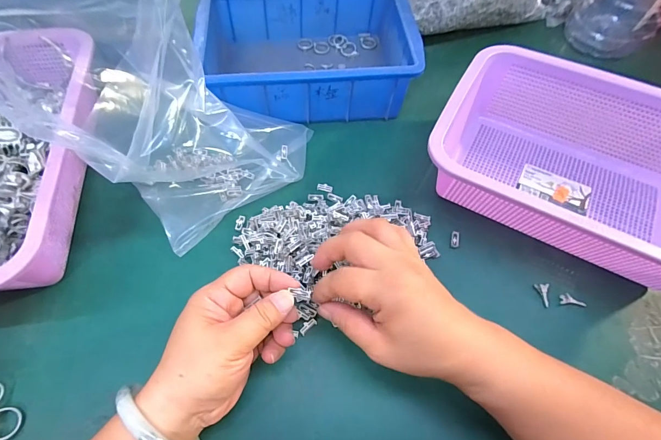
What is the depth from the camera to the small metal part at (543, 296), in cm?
30.4
